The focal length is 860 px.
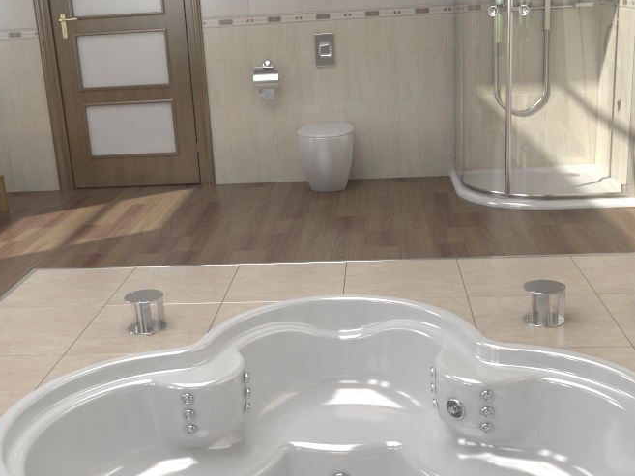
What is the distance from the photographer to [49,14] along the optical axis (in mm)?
5401

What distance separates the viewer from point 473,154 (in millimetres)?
4872

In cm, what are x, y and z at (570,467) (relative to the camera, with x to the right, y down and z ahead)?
(83, 76, 285)

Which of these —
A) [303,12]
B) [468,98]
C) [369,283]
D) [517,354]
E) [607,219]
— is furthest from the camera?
[303,12]

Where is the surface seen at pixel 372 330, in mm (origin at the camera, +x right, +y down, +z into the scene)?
(219, 370, 3428)

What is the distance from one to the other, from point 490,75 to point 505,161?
47 cm

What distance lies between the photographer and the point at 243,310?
343 cm

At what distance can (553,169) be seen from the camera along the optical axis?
4.62m

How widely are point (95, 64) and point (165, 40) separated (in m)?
0.50

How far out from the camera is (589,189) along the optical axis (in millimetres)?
4635

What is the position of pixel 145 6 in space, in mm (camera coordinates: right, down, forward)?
(-1086, -1464, 5384)

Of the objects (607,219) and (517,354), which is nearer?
(517,354)

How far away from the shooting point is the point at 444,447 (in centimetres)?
308

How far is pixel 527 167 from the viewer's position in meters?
4.64

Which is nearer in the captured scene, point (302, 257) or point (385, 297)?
point (385, 297)

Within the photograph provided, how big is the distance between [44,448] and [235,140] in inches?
125

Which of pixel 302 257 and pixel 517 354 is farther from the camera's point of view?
pixel 302 257

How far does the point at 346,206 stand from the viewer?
4.94 m

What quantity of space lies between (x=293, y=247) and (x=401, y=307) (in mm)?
973

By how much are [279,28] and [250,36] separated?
0.62 ft

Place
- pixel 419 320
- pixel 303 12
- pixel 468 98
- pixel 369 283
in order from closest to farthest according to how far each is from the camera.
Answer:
pixel 419 320 → pixel 369 283 → pixel 468 98 → pixel 303 12

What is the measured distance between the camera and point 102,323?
3.37 metres

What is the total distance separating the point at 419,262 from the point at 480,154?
1159mm
